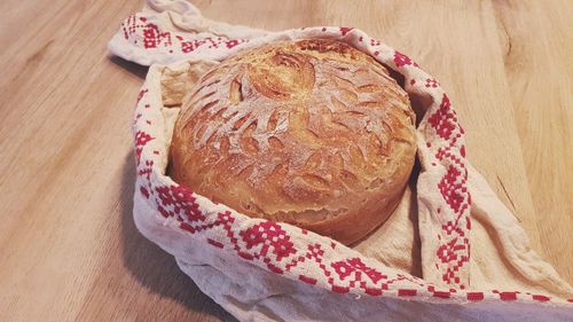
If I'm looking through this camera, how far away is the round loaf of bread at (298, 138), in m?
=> 0.728 m
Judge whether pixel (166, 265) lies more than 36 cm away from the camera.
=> yep
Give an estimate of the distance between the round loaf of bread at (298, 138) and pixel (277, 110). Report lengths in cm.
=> 3.7 cm
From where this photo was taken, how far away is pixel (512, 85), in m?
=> 0.980 m
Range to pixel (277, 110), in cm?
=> 74.6 cm
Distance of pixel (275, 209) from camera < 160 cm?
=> yep
